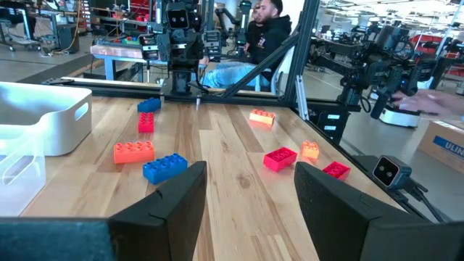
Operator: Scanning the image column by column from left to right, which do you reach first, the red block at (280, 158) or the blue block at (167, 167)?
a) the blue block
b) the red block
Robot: a) the blue block
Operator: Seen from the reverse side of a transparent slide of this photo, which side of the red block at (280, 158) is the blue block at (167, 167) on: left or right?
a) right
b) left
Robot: a) right
